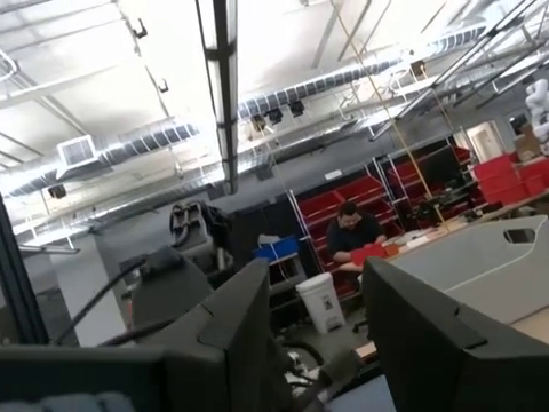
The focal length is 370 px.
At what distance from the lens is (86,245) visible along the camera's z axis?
4.72 metres

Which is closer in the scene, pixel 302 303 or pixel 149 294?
pixel 149 294

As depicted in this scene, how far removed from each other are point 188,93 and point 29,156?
5.564ft

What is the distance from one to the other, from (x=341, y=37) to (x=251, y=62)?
930 mm

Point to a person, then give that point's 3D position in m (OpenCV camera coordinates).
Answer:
(352, 234), at (0.645, 0.231, 3.029)

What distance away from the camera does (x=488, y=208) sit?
8.310 ft

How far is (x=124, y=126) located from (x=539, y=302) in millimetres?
3908

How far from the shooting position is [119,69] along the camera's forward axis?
2.88 meters

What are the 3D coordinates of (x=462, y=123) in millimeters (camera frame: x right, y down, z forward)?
(2361, -1040, 4577)

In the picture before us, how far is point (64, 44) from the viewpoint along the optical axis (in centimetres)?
255.8

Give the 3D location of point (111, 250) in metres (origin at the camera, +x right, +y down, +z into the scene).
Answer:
(-2.093, 0.567, 4.751)

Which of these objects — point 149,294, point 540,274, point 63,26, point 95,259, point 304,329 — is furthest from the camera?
point 95,259

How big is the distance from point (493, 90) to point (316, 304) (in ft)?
11.72

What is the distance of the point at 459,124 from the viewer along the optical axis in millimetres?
4579

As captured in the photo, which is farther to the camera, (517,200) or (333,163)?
(333,163)

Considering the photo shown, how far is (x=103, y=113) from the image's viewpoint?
135.34 inches

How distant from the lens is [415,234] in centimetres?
274.5

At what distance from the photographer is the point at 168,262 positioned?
286mm
